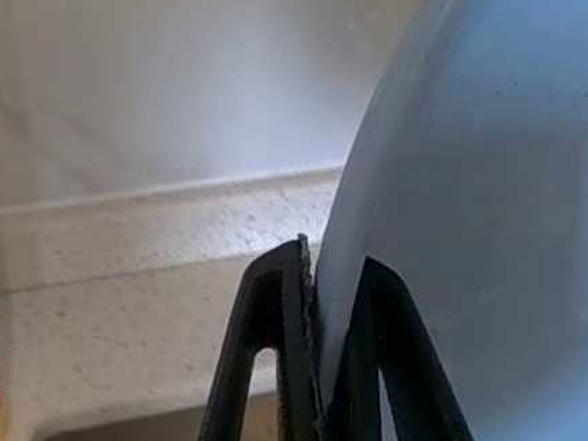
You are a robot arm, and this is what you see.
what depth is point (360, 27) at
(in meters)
Around 0.472 meters
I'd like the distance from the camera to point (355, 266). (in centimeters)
Around 11.9 centimeters
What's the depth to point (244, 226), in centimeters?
Around 50.1 centimeters
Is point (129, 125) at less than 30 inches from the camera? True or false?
True
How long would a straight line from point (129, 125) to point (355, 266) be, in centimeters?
Around 35.9 centimeters
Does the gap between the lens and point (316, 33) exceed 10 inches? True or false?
True
